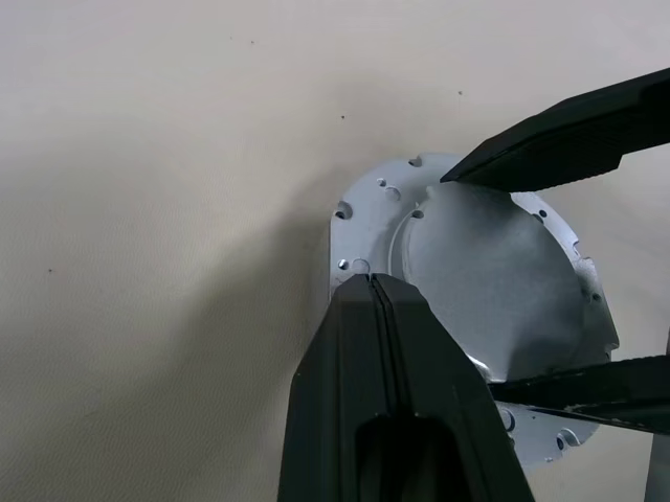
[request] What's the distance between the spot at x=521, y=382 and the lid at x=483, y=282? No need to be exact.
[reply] 3 centimetres or so.
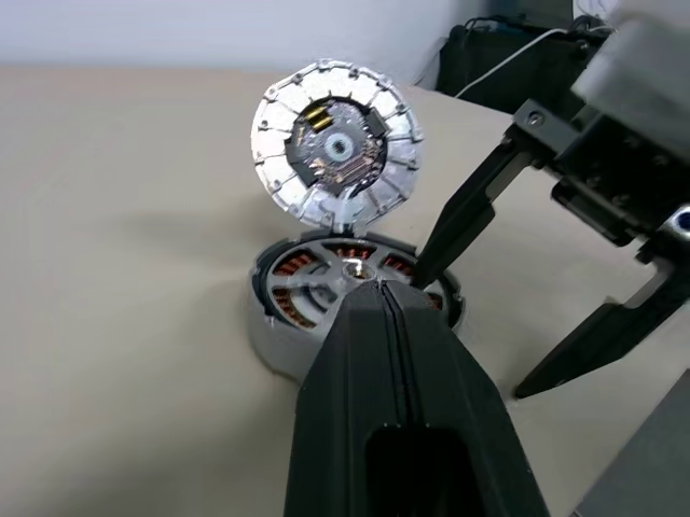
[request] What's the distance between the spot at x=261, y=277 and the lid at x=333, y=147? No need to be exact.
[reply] 8 centimetres or so.
